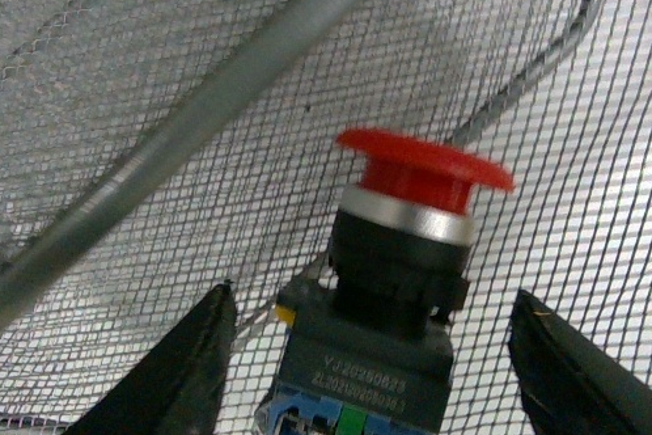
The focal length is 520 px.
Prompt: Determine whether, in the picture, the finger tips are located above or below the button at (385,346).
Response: above

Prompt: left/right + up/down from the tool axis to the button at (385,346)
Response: 0.004 m to the right, 0.007 m down

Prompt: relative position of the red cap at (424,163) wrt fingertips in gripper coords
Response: 0.011 m to the right, 0.024 m up, 0.007 m forward

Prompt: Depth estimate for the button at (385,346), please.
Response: 0.098 m

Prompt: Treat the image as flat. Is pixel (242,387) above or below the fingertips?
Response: below

